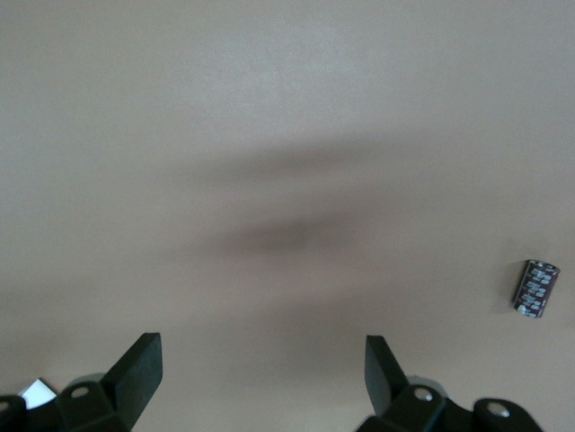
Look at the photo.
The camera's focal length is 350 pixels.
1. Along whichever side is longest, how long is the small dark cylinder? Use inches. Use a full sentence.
Taking its longest dimension, the small dark cylinder measures about 2.6in.
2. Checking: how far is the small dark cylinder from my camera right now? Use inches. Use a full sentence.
From the lens, the small dark cylinder is about 15.4in away.
